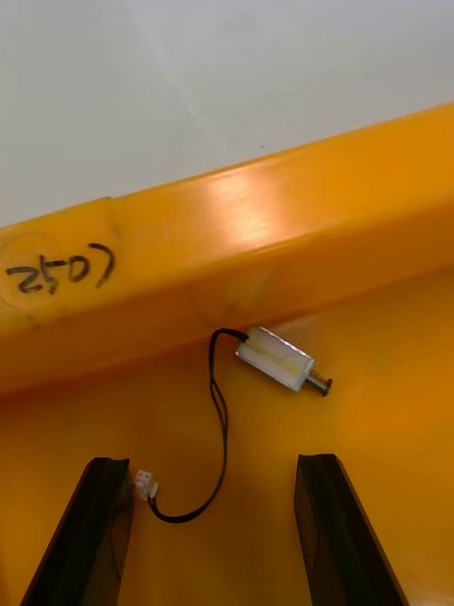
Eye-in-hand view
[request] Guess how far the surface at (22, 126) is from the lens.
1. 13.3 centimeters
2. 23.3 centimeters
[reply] 1.
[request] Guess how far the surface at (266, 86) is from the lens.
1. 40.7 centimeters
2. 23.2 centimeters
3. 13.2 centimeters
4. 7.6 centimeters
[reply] 3.
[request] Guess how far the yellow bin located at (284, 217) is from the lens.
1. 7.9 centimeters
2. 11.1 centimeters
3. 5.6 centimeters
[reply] 3.
